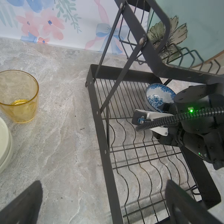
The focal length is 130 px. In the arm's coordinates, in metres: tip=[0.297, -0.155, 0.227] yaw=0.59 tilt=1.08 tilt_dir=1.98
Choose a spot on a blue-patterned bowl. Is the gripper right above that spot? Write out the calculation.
Blue-patterned bowl: at (158, 97)
Going straight down, the gripper lands at: (69, 197)
Gap right in the image ≈ 0.265 m
Gap up in the image ≈ 0.287 m
Image right, in the arm's axes = (cos(yaw), sin(yaw)) = (cos(0.59), sin(0.59)) = (0.831, 0.556)
Image up, in the arm's axes = (-sin(yaw), cos(yaw)) = (-0.556, 0.831)
Move = gap right * image right + gap up * image up = 0.265 * (0.831, 0.556) + 0.287 * (-0.556, 0.831) = (0.061, 0.386) m
New position = tip + move = (0.297, -0.155) + (0.061, 0.386) = (0.358, 0.231) m
Distance to move = sqrt(0.061^2 + 0.386^2) = 0.391 m
Lined up (within 0.02 m)? 0.391 >= 0.02, so no
